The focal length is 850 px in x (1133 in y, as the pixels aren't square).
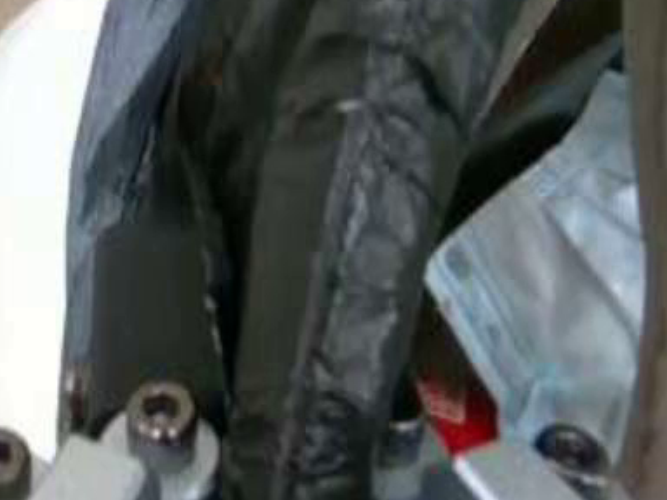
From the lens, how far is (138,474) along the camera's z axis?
0.085 metres

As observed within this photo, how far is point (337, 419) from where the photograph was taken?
89mm

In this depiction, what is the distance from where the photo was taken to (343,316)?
8.9cm

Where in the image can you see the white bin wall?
(0,247)

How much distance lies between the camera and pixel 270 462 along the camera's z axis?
3.49 inches

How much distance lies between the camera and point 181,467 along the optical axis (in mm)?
97

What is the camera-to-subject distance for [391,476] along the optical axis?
103mm

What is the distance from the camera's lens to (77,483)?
84mm

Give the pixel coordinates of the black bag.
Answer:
(329, 158)

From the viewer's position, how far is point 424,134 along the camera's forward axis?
0.304ft
